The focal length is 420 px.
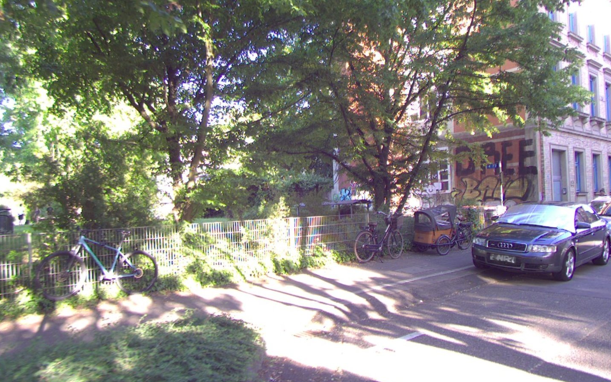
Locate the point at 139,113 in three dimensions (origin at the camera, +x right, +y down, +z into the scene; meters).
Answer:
(-4.09, -1.82, 10.20)

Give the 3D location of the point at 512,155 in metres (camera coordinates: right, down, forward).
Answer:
(8.50, -1.38, 18.27)

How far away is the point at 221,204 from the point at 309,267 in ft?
9.53

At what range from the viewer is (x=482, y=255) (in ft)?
29.2

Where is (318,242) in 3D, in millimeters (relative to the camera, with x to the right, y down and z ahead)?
(329, 1350, 11628)

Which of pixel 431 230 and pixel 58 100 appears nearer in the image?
pixel 431 230

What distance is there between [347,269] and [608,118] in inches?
765

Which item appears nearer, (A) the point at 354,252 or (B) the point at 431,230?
(A) the point at 354,252

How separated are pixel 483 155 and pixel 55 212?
1491 cm

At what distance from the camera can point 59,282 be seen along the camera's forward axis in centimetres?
703

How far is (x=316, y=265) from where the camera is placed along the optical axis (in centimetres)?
947

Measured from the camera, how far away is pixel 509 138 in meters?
18.3

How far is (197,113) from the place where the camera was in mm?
10426

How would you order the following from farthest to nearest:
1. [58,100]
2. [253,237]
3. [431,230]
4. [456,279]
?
[58,100]
[431,230]
[253,237]
[456,279]

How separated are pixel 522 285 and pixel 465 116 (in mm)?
9548

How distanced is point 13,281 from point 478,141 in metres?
18.1

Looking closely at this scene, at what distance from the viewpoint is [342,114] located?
13131 mm

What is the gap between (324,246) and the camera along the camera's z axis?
11.1 meters

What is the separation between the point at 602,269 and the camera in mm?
9234

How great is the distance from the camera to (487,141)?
16.6 metres

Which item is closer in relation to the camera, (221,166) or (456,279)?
(456,279)

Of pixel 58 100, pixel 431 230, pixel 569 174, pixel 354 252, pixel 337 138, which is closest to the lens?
pixel 354 252

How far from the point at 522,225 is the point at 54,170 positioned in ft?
29.8
